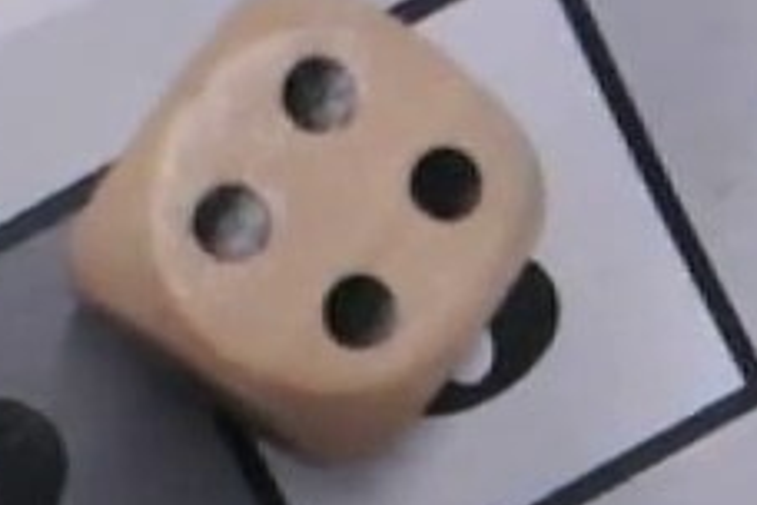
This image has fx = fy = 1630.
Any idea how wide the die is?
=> approx. 2.8 centimeters
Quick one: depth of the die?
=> approx. 11.6 centimeters
